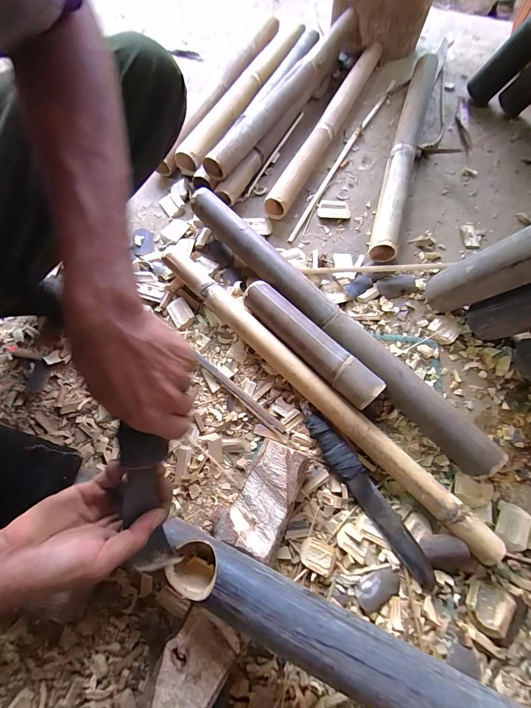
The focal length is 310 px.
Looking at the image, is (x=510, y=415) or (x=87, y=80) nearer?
(x=87, y=80)

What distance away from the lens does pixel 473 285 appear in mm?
470

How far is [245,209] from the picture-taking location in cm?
66.9

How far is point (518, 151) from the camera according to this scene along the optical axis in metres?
0.70

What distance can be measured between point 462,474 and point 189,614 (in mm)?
406

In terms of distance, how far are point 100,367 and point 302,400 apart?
317 millimetres

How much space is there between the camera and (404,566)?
41.1 cm

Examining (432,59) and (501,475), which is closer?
(501,475)

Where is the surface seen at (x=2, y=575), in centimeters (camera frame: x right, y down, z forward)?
(-20.7, 17.5, 24.7)

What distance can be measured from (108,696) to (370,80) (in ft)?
4.14

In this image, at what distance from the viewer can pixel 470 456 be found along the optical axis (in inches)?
16.66

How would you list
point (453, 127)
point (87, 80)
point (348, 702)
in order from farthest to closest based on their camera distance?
point (453, 127) → point (348, 702) → point (87, 80)

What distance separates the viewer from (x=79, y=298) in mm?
230

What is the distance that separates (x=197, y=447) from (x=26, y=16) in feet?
1.49

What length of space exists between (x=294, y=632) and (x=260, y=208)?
68.5cm

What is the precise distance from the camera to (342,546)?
421 millimetres

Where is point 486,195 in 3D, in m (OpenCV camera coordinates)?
(0.464, -0.334, 0.658)

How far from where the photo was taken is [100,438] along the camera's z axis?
0.49 meters

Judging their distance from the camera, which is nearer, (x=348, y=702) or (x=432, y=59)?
(x=348, y=702)

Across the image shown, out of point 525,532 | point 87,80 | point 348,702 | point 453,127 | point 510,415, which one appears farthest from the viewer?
point 453,127

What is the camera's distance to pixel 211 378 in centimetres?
52.1

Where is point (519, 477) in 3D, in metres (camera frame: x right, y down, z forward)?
(0.370, 0.180, 0.457)

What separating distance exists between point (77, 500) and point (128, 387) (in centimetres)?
14.8
